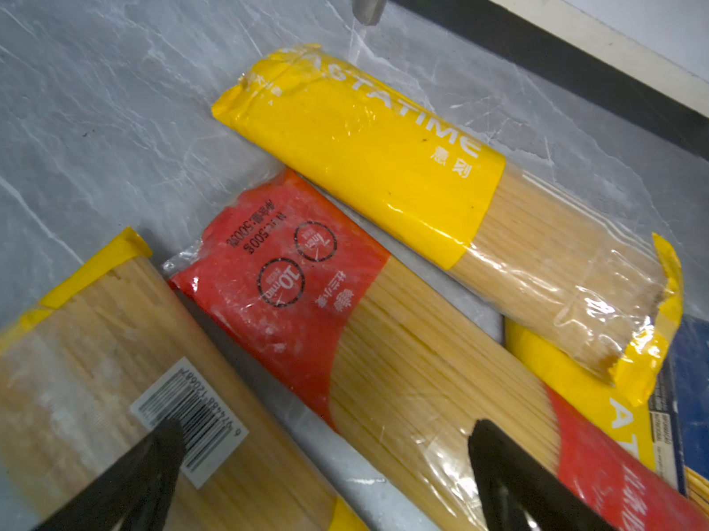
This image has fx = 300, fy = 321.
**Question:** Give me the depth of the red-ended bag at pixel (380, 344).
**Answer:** ~0.135 m

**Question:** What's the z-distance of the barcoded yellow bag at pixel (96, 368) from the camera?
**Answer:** ~0.104 m

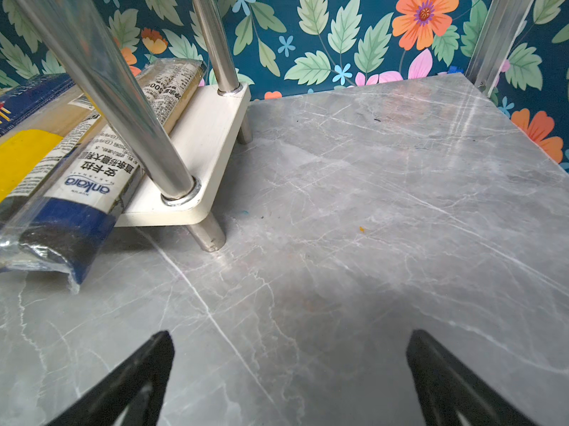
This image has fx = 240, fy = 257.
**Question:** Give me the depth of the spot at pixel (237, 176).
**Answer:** ~0.286 m

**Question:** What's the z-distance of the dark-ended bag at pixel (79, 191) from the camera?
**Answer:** ~0.161 m

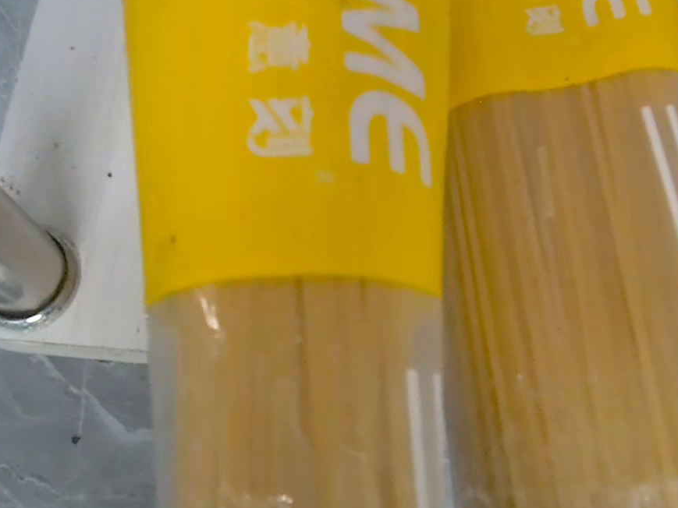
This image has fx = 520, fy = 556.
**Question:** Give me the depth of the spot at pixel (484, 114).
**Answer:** ~0.142 m

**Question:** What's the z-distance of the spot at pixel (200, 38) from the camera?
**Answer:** ~0.078 m

